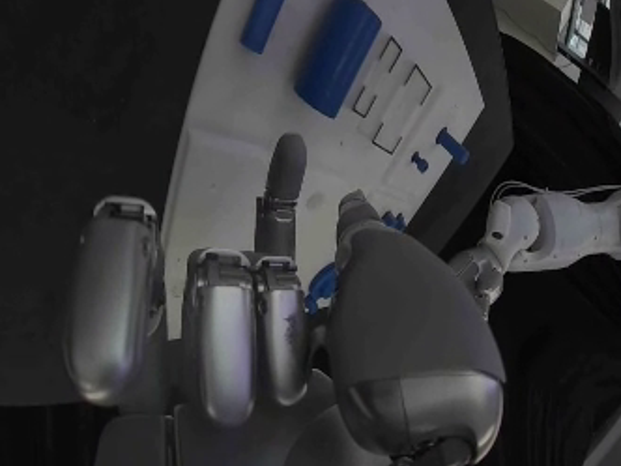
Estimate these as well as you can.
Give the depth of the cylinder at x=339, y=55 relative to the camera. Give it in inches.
5.2 inches.
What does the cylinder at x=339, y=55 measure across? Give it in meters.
0.030 meters.
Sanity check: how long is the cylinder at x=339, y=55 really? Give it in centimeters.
5.8 centimeters.
